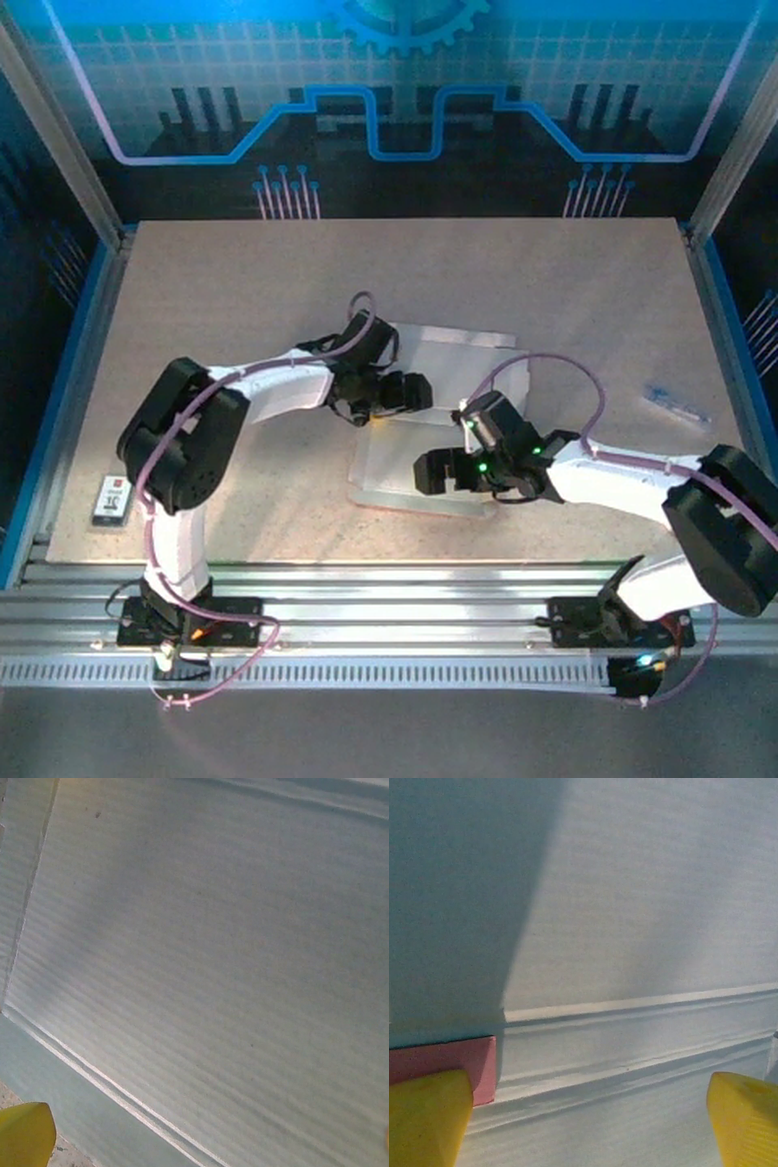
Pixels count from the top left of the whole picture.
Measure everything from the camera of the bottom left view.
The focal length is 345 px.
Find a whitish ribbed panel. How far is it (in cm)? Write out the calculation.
Position in the image: (243, 954)
Edges: (217, 1157), (302, 807)
Apparent size = √((302 − 217)² + (1157 − 807)²) = 360 px
True size ≈ 11.5 cm
Distance from the camera = focal length × true size ÷ apparent size = 345 × 11.5 ÷ 360 = 11.0 cm
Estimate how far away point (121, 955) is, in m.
0.132
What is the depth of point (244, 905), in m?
0.109
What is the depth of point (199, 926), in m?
0.117
